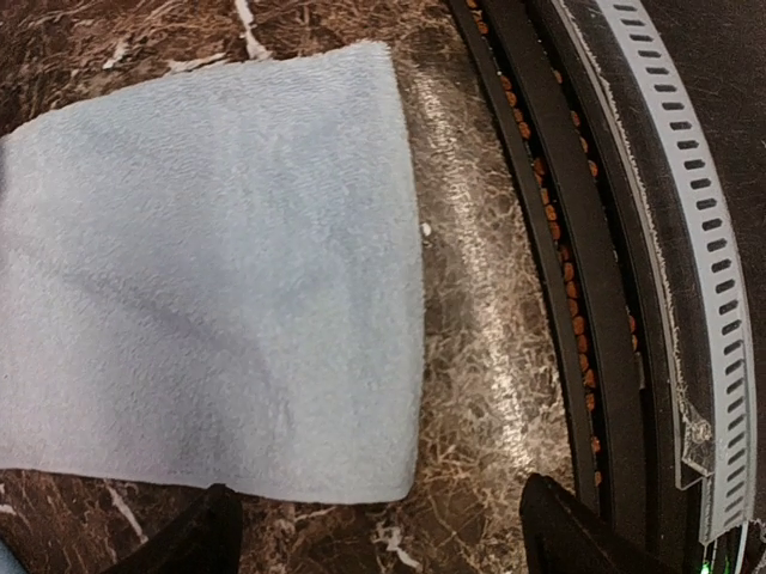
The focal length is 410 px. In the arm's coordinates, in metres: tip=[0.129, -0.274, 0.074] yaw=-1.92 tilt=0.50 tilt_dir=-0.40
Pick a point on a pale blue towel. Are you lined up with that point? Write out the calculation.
Pale blue towel: at (211, 289)
Where the gripper would land: (377, 447)
Offset right in the picture ≈ -0.064 m
Offset up in the picture ≈ 0.060 m
Picture right, in the arm's axes = (cos(yaw), sin(yaw)) = (cos(-1.92), sin(-1.92)) = (-0.342, -0.940)
Picture up, in the arm's axes = (-sin(yaw), cos(yaw)) = (0.940, -0.342)
Move = offset right · picture right + offset up · picture up = -0.064 · (-0.342, -0.940) + 0.060 · (0.940, -0.342) = (0.078, 0.040) m
Target = tip + move = (0.129, -0.274) + (0.078, 0.040) = (0.207, -0.234) m
Length of the move = √(0.078² + 0.040²) = 0.088 m
Lined up (within 0.02 m)? 0.088 ≥ 0.02, so no
